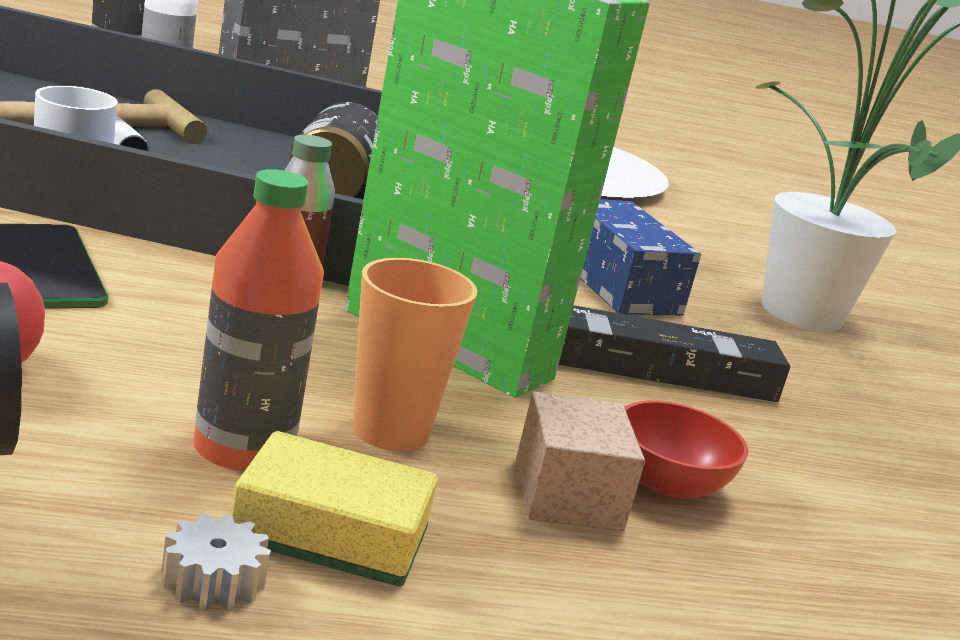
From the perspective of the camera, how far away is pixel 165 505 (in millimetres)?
698

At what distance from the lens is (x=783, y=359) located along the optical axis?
99.6 cm

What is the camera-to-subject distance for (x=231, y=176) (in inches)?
39.97

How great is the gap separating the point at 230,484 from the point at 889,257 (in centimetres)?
97.7

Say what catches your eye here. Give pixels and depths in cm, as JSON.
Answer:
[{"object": "gear", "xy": [215, 562], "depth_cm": 62.3}, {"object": "box", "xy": [578, 462], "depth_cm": 74.7}]

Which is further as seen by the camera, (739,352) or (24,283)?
(739,352)

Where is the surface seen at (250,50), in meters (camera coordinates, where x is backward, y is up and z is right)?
(-1.431, 0.317, -0.270)

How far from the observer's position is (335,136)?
1.166m

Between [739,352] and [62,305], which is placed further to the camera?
[739,352]

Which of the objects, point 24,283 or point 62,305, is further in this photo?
point 62,305

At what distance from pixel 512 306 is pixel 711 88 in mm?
1429

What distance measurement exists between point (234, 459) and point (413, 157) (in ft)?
0.949

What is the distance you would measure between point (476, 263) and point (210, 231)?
0.264 metres

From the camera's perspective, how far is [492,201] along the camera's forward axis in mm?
884

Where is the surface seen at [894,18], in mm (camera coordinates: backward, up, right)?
(-3713, 920, 1265)

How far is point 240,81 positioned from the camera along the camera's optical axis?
4.533 ft

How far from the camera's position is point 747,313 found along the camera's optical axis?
117.8 centimetres

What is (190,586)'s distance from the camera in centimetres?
62.3
